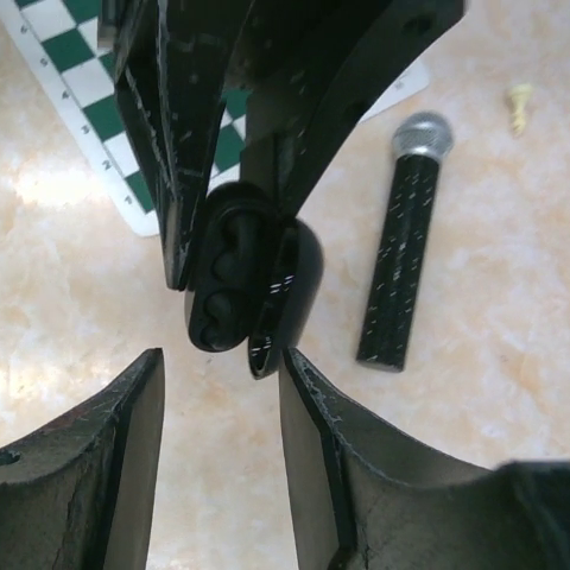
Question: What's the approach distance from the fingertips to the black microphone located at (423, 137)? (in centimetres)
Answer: approximately 29.9 cm

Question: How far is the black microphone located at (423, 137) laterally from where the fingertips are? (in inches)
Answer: right by 6.5 in

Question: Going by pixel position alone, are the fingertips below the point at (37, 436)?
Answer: no

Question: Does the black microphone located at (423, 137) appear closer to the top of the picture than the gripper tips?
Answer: yes

